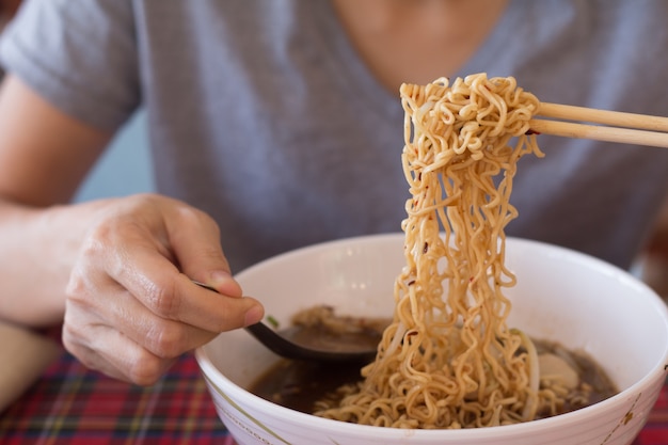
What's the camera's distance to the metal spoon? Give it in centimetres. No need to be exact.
48 cm
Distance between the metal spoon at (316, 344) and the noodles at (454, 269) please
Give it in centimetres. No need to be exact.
8 cm
